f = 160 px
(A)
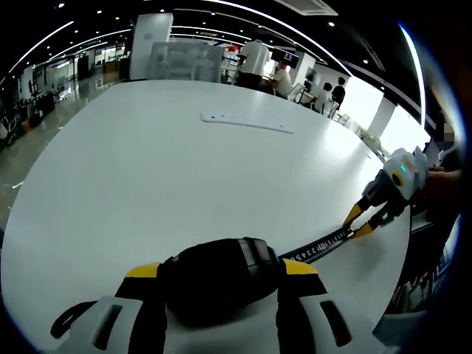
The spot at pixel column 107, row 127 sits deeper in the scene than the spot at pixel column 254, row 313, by 148 mm.
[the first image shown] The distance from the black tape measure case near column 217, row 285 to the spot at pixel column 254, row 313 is 97 mm.
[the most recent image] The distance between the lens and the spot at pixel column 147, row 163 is 218 mm.
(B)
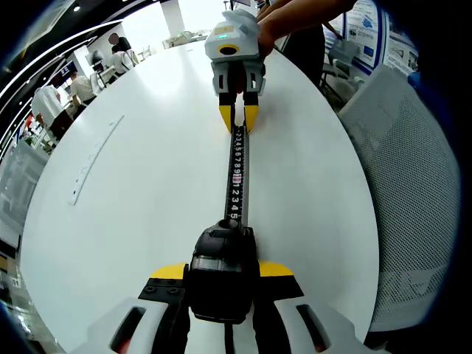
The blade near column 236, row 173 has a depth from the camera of 215 mm.
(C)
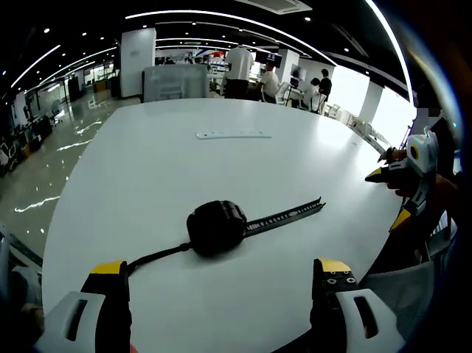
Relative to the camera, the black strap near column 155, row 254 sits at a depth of 213 mm.
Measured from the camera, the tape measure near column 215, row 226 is 197 mm away.
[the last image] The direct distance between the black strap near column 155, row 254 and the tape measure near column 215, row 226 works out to 116 mm.
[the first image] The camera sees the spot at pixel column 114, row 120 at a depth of 292 mm.
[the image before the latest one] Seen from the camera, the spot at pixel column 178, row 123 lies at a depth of 291 mm.
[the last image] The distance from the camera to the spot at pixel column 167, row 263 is 208 mm.
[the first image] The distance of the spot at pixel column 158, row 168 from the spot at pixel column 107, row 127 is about 212 mm.
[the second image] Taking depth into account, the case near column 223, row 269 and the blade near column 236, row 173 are 150 mm apart.
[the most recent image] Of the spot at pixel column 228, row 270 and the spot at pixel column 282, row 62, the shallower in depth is the spot at pixel column 228, row 270.
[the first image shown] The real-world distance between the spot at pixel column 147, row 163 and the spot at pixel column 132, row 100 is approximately 348 mm.
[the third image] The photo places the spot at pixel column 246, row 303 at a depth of 178 mm.
